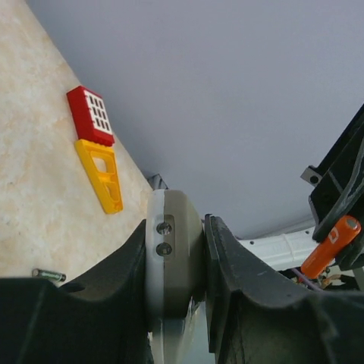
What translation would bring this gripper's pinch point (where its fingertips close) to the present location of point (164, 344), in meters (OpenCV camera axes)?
(-0.006, 0.036, -0.039)

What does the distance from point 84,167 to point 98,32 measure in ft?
0.94

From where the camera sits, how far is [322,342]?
0.128ft

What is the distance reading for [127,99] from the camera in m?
0.71

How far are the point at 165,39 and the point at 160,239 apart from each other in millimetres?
604

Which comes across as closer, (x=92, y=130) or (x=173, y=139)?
(x=92, y=130)

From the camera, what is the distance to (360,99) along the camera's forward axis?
68.2 cm

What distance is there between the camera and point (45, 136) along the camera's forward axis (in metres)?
0.47

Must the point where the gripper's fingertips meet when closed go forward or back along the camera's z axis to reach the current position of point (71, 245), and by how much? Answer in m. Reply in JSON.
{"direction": "forward", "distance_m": 0.287}

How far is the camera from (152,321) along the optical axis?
104 millimetres

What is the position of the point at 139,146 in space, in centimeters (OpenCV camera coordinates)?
(-10.0, -8.5, 77.1)

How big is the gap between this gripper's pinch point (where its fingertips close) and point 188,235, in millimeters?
35

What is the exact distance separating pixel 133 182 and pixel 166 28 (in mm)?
309

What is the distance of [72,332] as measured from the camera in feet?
0.12

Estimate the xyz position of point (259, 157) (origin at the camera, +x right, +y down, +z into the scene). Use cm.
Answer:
(18.1, -5.8, 77.2)

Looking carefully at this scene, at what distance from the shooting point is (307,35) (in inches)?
24.29

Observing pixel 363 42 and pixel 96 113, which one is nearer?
pixel 96 113

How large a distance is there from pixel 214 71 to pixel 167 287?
0.62 m

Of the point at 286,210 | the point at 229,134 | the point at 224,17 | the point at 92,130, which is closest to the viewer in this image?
the point at 92,130

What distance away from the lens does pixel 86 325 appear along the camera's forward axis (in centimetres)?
4.3

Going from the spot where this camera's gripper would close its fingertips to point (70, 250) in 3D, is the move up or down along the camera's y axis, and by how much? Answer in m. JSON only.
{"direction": "down", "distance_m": 0.070}

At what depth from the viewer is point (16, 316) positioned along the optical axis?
0.03m

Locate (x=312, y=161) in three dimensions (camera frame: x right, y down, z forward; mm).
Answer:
(307, -49, 771)

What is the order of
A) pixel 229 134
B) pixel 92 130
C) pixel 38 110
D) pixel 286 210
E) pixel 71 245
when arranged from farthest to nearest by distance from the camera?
pixel 286 210, pixel 229 134, pixel 92 130, pixel 38 110, pixel 71 245

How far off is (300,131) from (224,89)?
0.20m

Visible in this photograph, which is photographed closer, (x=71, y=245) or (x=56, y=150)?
(x=71, y=245)

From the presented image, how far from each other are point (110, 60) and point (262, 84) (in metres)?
0.31
